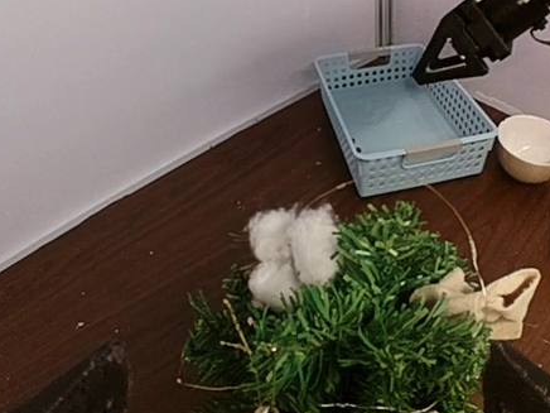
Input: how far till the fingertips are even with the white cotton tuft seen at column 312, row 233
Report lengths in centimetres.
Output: 11.9 cm
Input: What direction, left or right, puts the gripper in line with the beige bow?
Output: right
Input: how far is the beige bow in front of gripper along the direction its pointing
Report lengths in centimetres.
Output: 11.2 cm
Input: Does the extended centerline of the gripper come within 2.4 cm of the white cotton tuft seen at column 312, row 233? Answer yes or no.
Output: no
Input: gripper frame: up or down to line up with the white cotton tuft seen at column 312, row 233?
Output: down
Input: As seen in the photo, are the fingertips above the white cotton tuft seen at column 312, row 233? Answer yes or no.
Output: no
